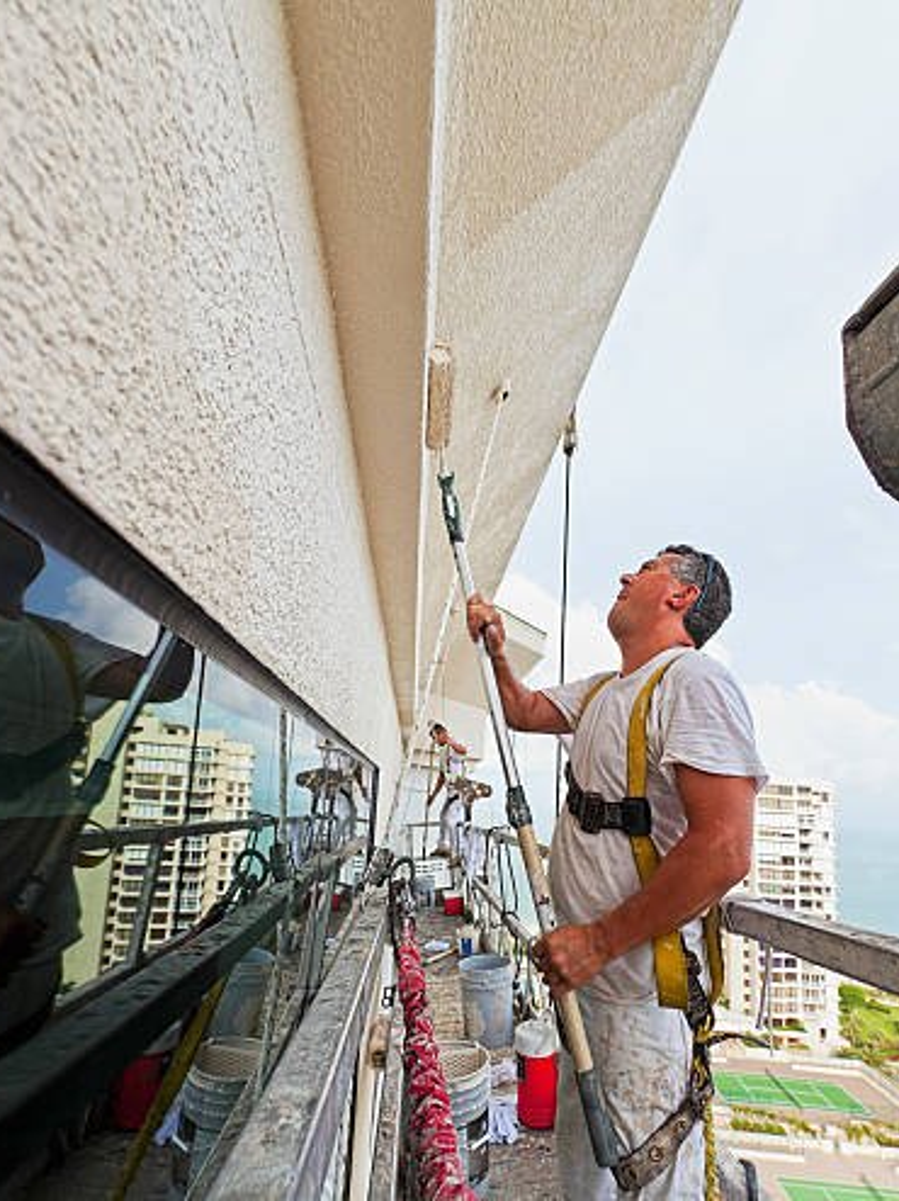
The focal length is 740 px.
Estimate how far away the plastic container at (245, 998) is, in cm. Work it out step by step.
Opposite edges: (261, 946), (231, 1037)
Physical span ~ 12.3 cm
Span in the image = sqrt((261 - 231)**2 + (1037 - 946)**2) = 96 px
Distance from the camera = focal length * physical span / span in the image = 740 * 12.3 / 96 = 94.8 cm
